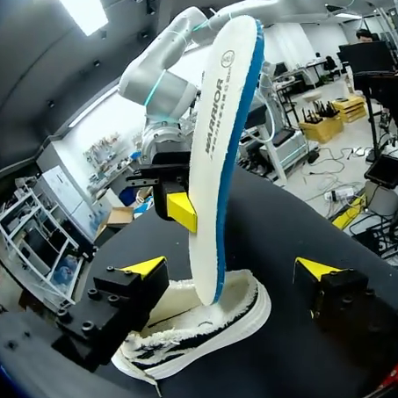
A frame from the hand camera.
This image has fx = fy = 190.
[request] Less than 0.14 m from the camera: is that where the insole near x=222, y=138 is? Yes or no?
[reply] yes
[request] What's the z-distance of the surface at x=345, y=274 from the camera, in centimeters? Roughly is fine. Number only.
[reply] 6
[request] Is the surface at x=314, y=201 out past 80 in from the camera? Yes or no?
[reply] no
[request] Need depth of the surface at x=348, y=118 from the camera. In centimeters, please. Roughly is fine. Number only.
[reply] 165
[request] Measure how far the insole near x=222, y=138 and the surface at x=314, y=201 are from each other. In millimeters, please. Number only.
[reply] 1395
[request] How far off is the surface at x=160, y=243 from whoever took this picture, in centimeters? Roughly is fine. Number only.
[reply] 45
